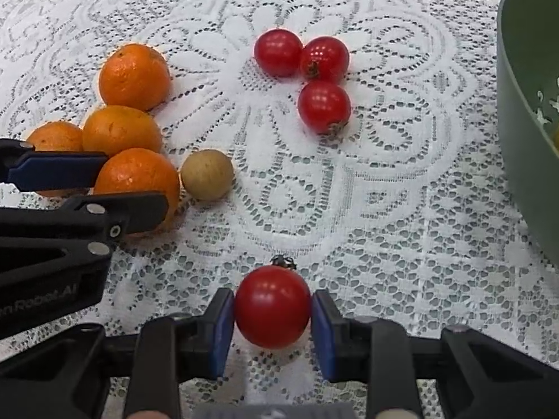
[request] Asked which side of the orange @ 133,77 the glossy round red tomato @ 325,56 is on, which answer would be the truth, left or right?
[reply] Right.
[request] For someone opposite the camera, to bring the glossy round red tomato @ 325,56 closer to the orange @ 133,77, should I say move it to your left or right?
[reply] Right.
